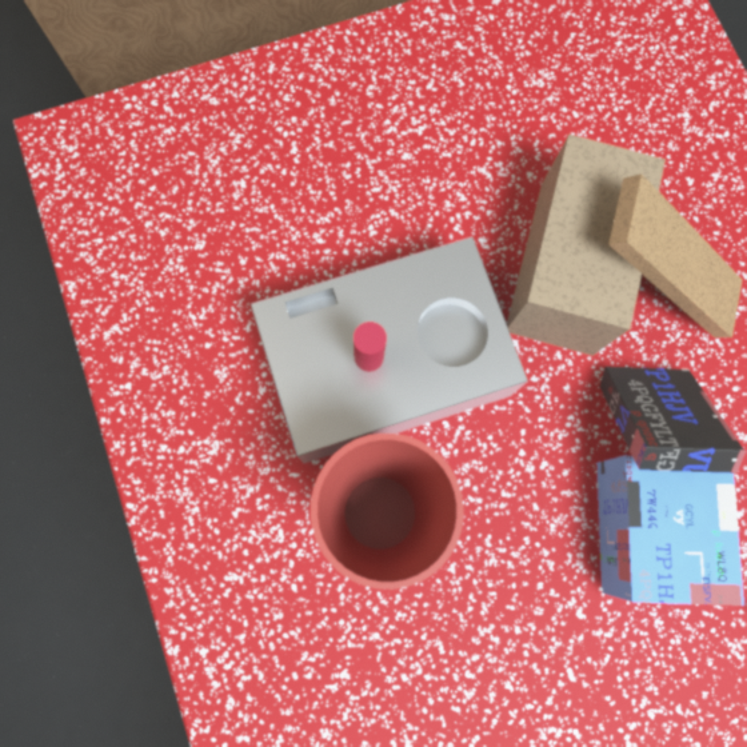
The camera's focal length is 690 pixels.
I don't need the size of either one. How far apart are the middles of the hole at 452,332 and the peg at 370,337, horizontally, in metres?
0.051
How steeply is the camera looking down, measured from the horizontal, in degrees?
78
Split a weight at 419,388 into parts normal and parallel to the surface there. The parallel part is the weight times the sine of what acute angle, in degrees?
0
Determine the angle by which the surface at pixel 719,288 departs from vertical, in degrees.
50
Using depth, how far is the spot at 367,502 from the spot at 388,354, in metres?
0.094
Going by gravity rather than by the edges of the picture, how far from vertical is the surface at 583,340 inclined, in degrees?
0
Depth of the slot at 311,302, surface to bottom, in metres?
0.013
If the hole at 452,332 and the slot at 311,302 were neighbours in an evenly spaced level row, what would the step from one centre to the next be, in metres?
0.084
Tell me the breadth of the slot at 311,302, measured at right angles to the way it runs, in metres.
0.011
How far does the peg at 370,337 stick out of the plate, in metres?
0.043
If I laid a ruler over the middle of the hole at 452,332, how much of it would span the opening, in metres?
0.041
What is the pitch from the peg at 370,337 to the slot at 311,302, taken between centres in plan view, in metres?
0.047
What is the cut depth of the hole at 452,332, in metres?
0.012
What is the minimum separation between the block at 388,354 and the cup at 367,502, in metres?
0.015
